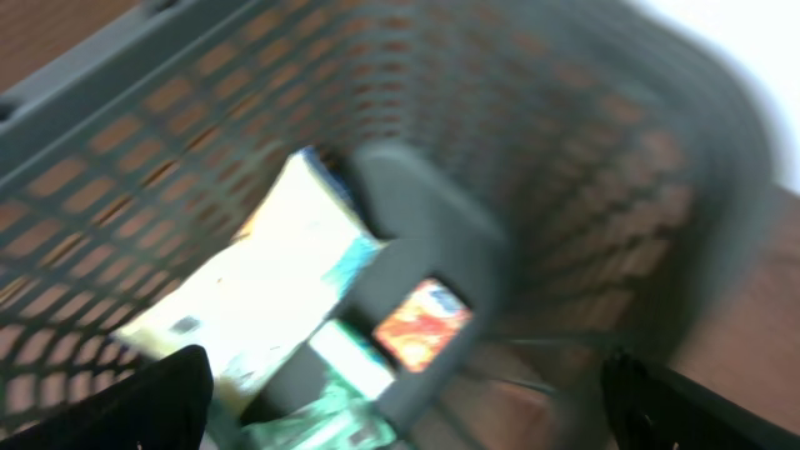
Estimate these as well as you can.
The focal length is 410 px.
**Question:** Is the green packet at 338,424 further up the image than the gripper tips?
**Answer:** No.

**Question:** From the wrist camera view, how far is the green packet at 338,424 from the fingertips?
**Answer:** That's about 28.3 centimeters.

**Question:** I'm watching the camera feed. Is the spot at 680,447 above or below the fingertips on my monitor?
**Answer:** The spot at 680,447 appears below the fingertips in the picture.

